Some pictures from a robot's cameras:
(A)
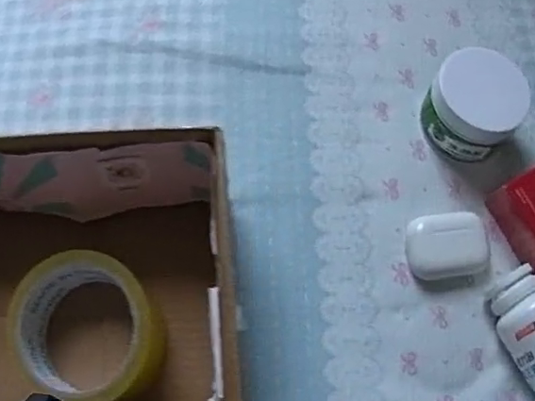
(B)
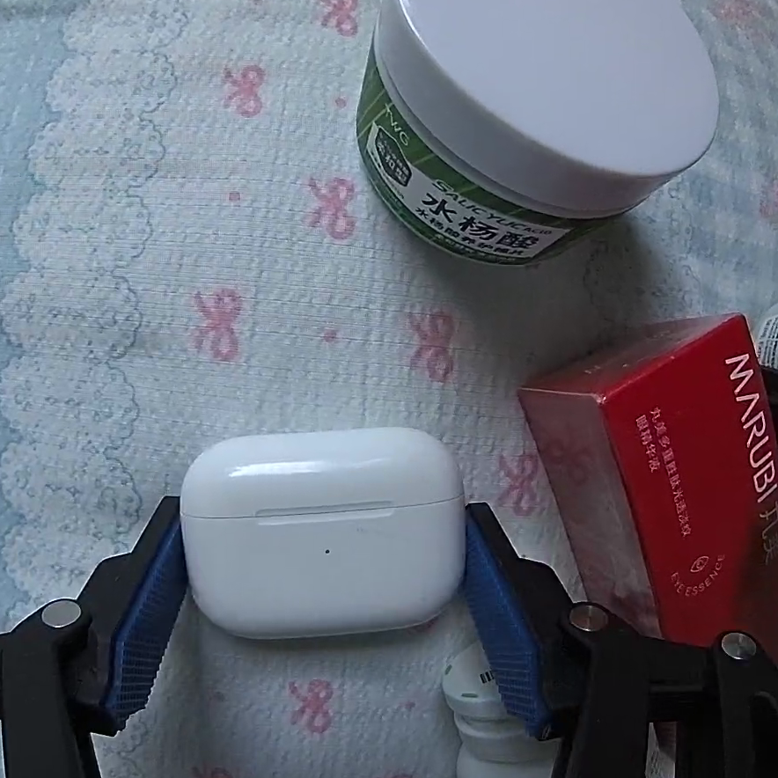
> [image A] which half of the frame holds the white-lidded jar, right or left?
right
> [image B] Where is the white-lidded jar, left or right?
right
